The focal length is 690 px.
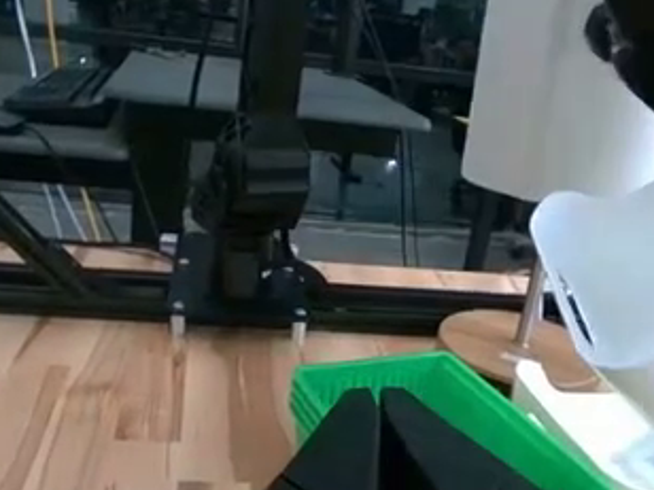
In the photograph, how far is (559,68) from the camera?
45.9 centimetres

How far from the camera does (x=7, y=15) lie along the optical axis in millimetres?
3224

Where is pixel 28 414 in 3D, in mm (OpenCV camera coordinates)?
(-199, 113, 447)

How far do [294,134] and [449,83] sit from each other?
3.179 m

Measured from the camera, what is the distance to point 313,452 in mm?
78

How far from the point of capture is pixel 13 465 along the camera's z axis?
1.303ft

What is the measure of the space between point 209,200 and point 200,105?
0.378 meters

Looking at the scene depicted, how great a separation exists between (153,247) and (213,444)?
34.9 cm

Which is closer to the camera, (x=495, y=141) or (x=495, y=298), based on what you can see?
(x=495, y=141)

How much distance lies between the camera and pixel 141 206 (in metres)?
0.978

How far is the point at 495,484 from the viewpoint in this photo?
7.0 centimetres

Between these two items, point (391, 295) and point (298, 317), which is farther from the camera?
point (391, 295)

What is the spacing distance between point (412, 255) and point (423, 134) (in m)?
2.325

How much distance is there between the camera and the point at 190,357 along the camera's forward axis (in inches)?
21.61

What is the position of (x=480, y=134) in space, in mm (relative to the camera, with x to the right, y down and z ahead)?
(113, -81, 515)

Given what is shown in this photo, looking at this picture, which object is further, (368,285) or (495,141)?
(368,285)

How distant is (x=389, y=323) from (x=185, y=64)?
2.431 feet

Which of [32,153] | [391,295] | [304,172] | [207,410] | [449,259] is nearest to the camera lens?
[207,410]

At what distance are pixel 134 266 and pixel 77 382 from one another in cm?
22.2

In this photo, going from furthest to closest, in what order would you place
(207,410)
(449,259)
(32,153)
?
(449,259)
(32,153)
(207,410)

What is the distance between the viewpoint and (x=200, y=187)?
60.8 centimetres

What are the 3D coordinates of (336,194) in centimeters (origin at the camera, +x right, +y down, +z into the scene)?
(4.6, -25.2, 350.3)

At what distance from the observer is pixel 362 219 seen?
355.0 cm
